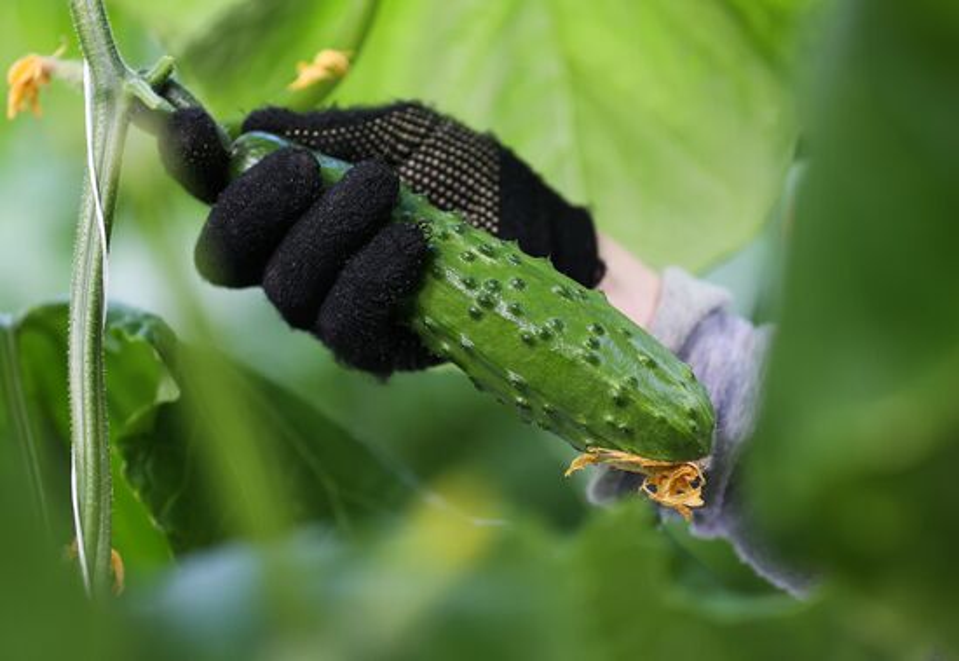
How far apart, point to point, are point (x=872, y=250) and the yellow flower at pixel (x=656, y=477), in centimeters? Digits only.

26.5

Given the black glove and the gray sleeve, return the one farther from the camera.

gray sleeve

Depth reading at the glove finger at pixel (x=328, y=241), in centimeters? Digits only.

52.2

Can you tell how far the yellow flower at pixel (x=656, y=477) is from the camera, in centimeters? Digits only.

51.3

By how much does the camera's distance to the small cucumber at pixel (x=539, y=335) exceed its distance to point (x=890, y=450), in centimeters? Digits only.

25.0

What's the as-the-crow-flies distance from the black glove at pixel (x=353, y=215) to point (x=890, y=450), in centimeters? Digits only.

28.4

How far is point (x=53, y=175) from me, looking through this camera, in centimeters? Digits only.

79.3

